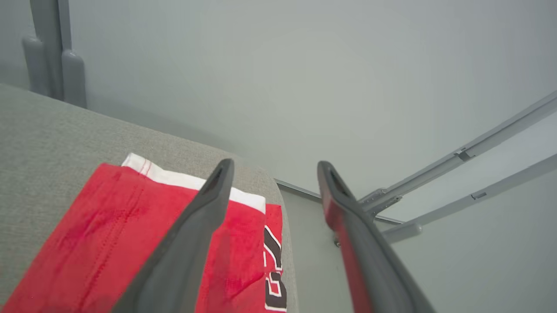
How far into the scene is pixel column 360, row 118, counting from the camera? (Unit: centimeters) The depth is 60.7 centimeters.
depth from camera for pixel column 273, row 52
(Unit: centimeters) Its depth is about 45.4 centimeters.
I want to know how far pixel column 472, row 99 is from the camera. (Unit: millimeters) Pixel column 472, row 99 sits about 581 millimeters away.
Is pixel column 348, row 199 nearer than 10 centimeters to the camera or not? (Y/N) Y
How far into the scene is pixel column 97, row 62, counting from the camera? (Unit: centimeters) It's 43.5 centimeters away.
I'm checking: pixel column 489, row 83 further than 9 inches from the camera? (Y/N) Y
